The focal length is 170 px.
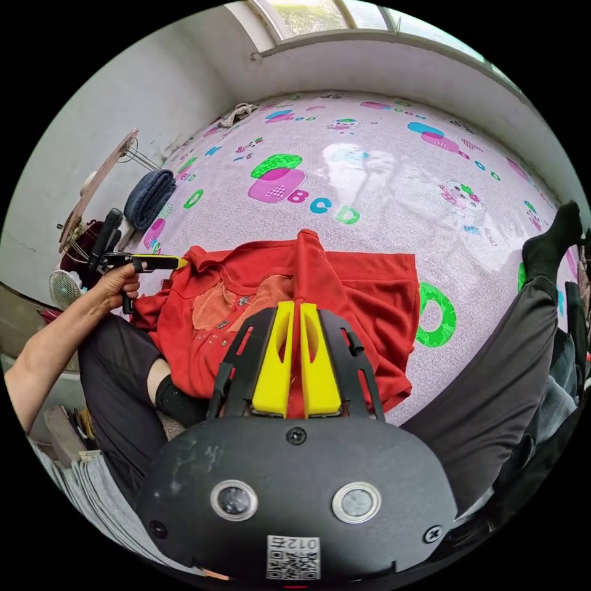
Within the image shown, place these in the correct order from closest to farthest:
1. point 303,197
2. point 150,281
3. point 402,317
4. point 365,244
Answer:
1. point 402,317
2. point 365,244
3. point 303,197
4. point 150,281

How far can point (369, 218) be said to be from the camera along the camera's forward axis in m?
0.356

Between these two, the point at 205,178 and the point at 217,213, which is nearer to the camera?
the point at 217,213

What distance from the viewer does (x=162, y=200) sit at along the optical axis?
2.283ft

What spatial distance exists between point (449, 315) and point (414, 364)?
119mm

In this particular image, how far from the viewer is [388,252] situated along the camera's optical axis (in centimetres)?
32.1

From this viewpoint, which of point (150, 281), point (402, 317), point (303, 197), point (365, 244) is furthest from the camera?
point (150, 281)

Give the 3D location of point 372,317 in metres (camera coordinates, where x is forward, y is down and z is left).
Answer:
(0.285, 0.029, -0.135)

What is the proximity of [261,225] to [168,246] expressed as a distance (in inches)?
17.29

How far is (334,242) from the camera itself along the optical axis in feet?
1.188

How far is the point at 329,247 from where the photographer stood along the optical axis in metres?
0.361

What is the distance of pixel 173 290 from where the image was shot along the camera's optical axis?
392 mm

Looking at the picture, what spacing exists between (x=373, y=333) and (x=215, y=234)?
51.4 centimetres

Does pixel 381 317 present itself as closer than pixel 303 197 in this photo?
Yes

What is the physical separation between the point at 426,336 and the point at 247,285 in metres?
0.369

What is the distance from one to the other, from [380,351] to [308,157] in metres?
0.635

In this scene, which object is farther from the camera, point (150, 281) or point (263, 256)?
point (150, 281)

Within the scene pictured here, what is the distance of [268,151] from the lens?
0.574 m

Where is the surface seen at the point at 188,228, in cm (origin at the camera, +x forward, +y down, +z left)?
(55.4, -27.5, 40.7)

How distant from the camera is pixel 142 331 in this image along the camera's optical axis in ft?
1.246

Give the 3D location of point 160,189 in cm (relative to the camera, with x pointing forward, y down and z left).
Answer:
(65.4, -60.4, 73.4)

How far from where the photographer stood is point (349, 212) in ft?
1.228

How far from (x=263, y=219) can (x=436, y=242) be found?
436mm
